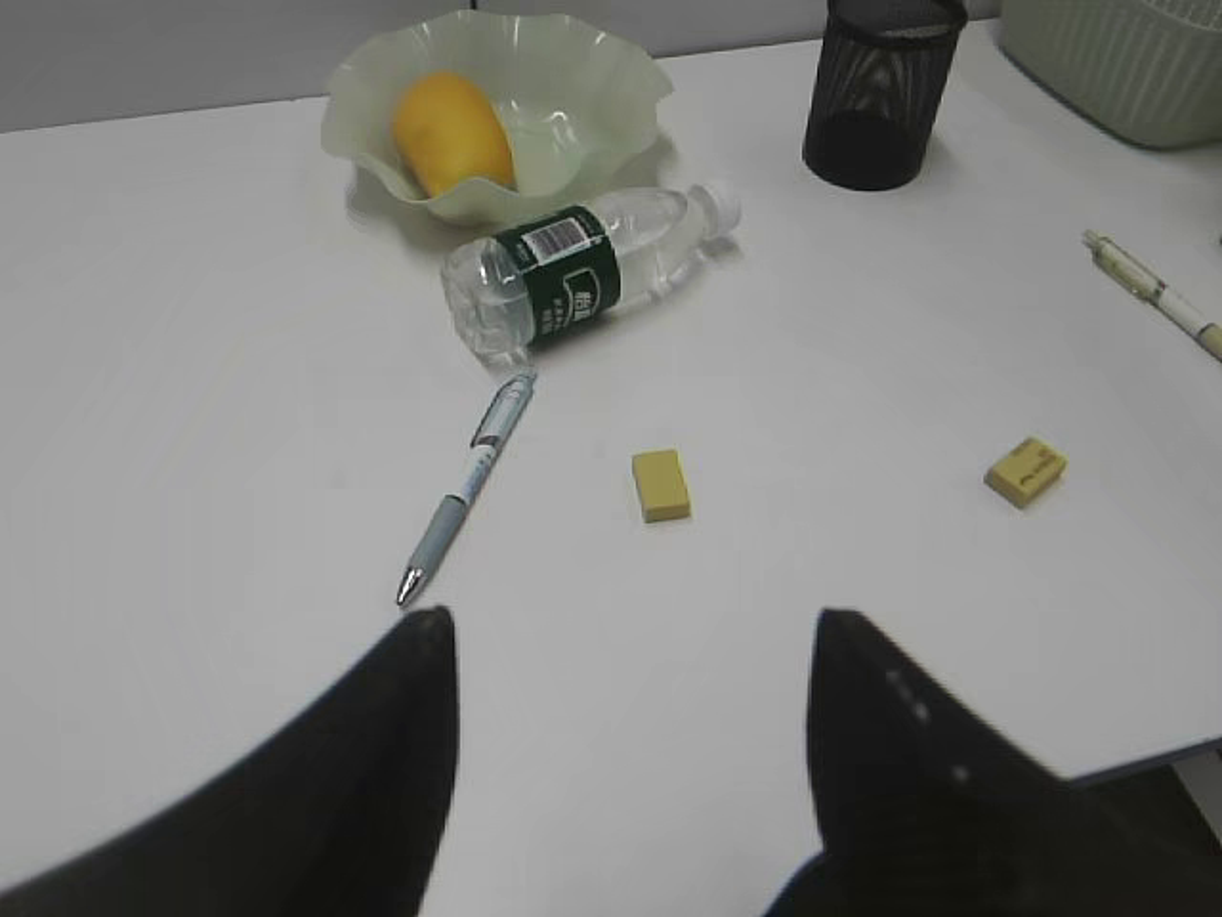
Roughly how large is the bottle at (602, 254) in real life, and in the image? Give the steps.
Actual span ≈ 17.4 cm
Edge pixels: (454, 314), (737, 201)
Span in pixels = √((737 - 454)² + (314 - 201)²) = 305 px
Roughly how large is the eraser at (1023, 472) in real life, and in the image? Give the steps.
Actual span ≈ 3.3 cm
Edge pixels: (999, 494), (1051, 449)
Span in pixels = √((1051 - 999)² + (494 - 449)²) = 69 px
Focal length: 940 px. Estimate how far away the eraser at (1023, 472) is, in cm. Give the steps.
Distance from the camera = focal length × actual span / span in pixels = 940 × 3.3 / 69 = 45.0 cm
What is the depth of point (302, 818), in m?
0.073
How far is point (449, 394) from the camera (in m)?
0.479
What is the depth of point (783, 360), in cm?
49.8
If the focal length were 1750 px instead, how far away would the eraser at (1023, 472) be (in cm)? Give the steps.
Distance from the camera = focal length × actual span / span in pixels = 1750 × 3.3 / 69 = 83.7 cm
